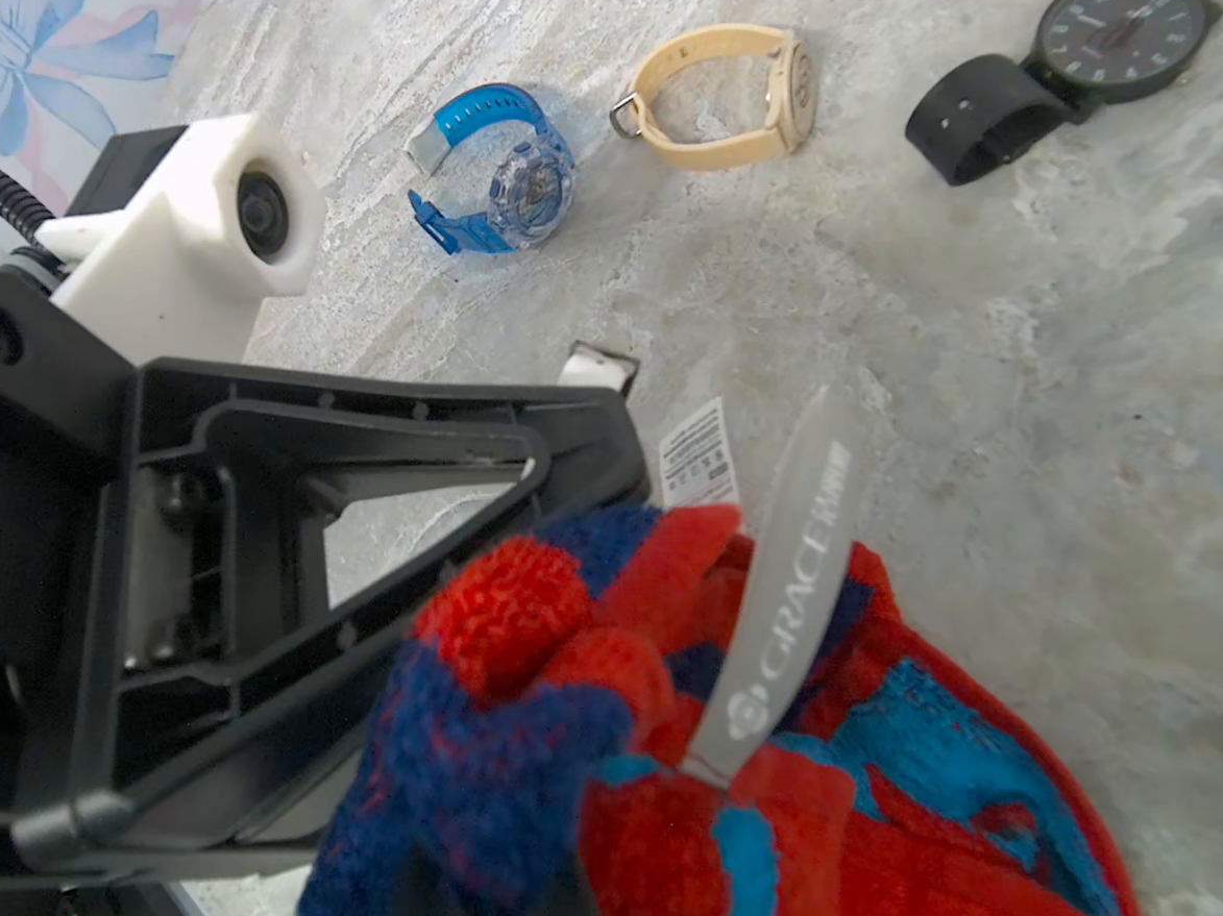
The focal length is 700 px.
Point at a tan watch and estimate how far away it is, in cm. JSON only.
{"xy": [729, 39], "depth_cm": 26.9}
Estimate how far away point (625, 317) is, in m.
0.277
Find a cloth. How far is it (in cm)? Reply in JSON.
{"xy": [882, 782], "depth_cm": 18.6}
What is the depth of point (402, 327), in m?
0.336
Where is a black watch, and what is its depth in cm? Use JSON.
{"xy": [1125, 26], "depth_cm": 20.5}
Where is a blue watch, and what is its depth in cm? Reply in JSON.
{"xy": [534, 177], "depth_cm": 28.3}
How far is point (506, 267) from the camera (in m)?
0.314
